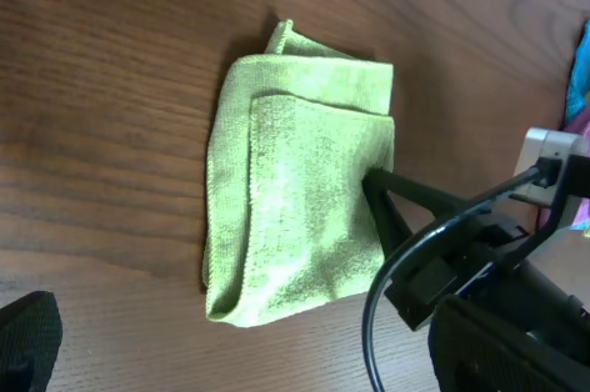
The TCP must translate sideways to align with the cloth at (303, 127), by four centimetres to the right.
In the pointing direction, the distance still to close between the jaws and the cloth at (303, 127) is eighteen centimetres.
